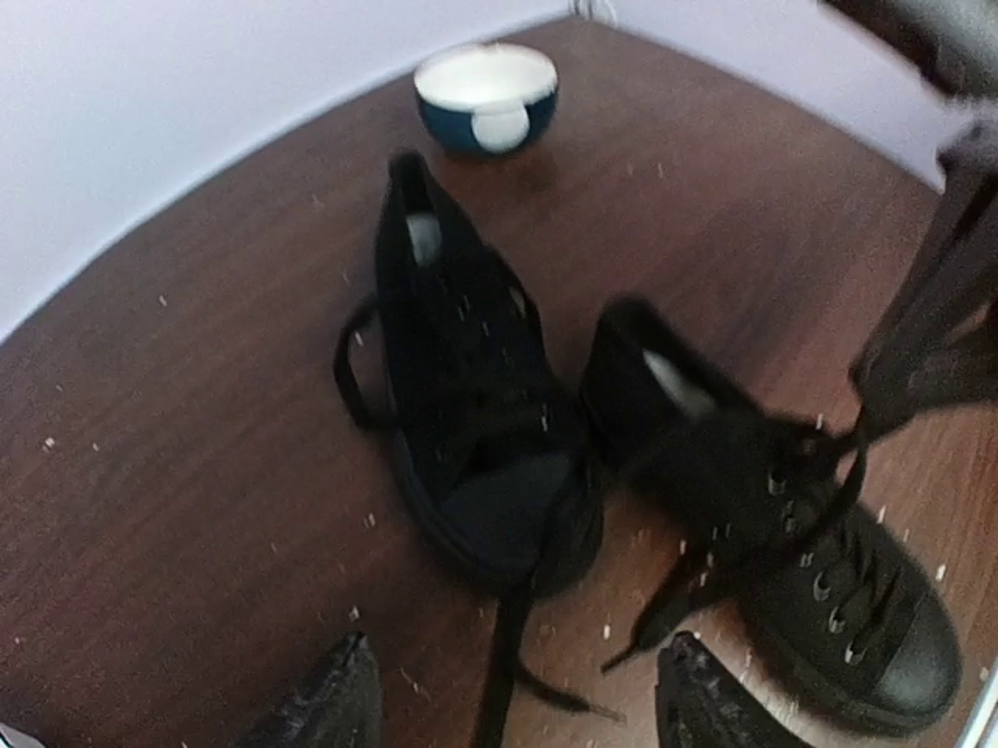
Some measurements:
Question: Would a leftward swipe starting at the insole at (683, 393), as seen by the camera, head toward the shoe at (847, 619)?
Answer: no

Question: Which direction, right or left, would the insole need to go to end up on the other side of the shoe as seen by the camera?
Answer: right

